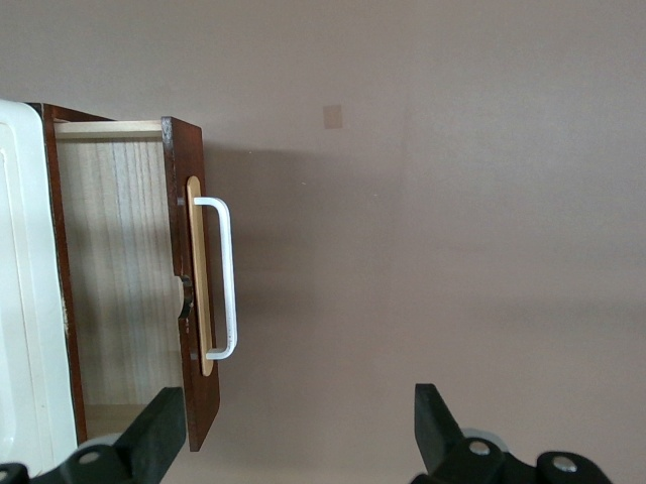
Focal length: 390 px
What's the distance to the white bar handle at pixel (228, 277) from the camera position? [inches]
16 inches.

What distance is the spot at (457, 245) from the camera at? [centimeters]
53 centimeters.

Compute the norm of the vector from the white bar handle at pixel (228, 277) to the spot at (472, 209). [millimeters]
328 millimeters.

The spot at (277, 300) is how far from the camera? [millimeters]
557 millimeters.

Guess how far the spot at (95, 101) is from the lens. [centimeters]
51 centimeters.

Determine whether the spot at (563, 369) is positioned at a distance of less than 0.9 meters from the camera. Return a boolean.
True

